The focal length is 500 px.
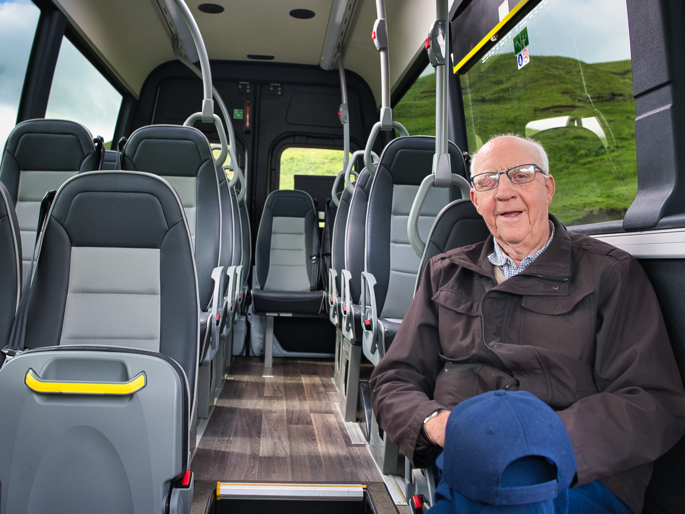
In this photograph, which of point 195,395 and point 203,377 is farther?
point 203,377

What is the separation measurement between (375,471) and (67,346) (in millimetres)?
1523

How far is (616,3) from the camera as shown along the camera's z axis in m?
1.83

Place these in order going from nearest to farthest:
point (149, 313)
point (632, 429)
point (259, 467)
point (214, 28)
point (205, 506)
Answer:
1. point (632, 429)
2. point (149, 313)
3. point (205, 506)
4. point (259, 467)
5. point (214, 28)

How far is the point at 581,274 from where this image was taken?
1.19m

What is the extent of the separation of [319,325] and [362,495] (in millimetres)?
3031

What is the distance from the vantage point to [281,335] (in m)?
4.76

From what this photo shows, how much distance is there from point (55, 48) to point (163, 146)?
5.15 ft

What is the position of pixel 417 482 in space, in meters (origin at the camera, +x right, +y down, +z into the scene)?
(0.18, 0.54, 1.20)

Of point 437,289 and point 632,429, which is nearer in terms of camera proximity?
point 632,429

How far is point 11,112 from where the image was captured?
3.18 meters

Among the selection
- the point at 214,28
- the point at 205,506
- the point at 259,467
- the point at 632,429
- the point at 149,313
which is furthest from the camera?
the point at 214,28

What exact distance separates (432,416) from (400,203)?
165 centimetres

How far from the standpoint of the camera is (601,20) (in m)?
1.93

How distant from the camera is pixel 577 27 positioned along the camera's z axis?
2111 mm

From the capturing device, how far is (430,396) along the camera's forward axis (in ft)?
4.47

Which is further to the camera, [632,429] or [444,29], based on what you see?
[444,29]

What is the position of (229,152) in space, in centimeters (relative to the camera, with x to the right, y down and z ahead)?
(-66, -61, 289)

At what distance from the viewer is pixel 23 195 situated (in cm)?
250

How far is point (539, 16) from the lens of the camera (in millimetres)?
2393

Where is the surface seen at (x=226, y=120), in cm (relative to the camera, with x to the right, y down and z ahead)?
(-98, -116, 421)

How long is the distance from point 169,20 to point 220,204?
2.68m

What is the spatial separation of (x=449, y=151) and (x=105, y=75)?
3.42 m
